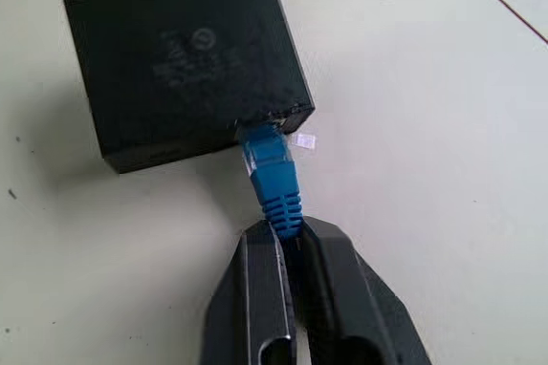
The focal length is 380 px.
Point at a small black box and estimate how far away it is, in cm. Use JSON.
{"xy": [186, 73], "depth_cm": 8.7}
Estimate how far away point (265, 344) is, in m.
0.060
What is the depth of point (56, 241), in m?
0.099
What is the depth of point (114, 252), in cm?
9.9
